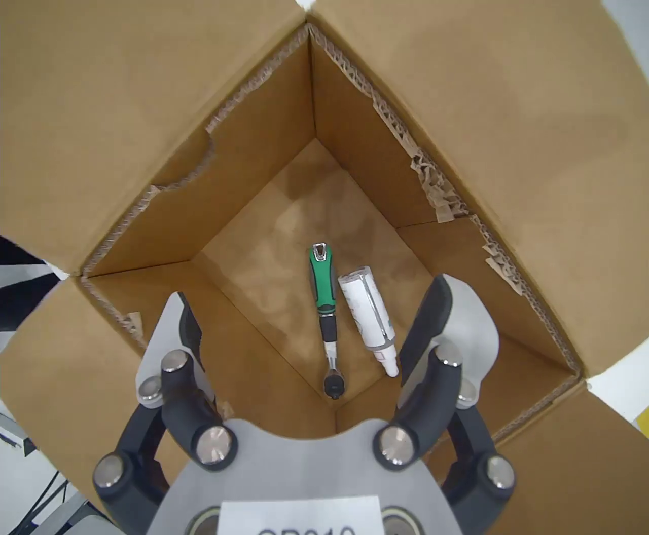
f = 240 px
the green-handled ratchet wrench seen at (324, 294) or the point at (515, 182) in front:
point at (515, 182)
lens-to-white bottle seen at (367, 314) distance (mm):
273
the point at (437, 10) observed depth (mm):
119
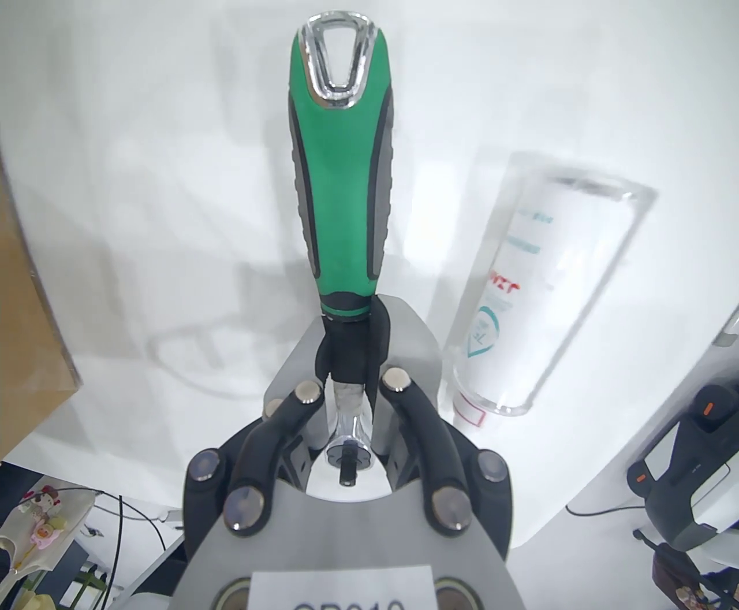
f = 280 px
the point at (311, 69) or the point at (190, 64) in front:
point at (311, 69)
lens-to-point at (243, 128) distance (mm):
106
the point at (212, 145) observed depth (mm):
109
